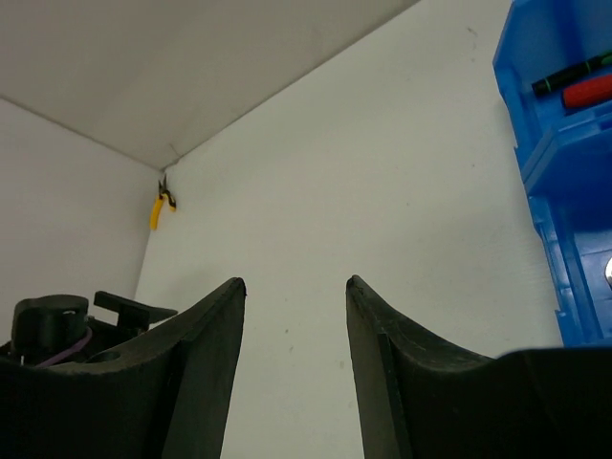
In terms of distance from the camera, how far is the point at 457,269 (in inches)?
15.62

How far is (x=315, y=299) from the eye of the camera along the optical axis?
51.7cm

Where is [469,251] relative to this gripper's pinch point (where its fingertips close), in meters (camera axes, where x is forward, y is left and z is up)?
(0.245, -0.174, -0.001)

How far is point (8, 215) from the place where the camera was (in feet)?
2.509

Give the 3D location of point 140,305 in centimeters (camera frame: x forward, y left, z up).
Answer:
(54.6, 24.4, -10.6)

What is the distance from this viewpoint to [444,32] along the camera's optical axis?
1.700 ft

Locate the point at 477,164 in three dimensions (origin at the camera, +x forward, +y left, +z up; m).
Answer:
(0.420, -0.189, 0.075)

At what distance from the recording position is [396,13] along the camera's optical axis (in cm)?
59.9

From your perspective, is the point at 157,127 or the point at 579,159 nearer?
the point at 579,159

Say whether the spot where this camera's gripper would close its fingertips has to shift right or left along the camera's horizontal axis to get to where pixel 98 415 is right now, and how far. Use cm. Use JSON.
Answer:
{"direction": "left", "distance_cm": 2.4}

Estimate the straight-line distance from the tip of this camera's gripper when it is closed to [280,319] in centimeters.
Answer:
41.6

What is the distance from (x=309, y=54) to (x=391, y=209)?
371mm

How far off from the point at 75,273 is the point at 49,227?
0.115 m

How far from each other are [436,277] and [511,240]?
0.083 metres

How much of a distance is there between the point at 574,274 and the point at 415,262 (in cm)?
16.3

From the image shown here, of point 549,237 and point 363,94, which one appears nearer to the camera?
point 549,237

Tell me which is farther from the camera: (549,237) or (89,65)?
(89,65)

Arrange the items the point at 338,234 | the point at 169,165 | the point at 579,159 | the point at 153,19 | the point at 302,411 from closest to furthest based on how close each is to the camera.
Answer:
1. the point at 579,159
2. the point at 302,411
3. the point at 338,234
4. the point at 153,19
5. the point at 169,165

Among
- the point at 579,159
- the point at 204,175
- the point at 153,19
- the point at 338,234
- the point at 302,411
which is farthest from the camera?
the point at 204,175

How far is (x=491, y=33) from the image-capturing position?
464mm

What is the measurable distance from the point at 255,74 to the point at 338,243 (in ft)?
1.333

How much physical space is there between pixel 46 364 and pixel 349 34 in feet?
2.115

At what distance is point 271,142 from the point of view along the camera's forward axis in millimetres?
725

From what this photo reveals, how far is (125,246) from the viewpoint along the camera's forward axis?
92.8cm

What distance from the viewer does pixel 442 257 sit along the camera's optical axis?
413 millimetres

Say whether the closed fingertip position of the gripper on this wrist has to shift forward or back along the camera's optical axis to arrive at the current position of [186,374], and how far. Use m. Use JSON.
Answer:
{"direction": "back", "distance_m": 0.071}

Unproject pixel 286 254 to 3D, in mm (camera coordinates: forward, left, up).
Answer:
(588, 33, -35)
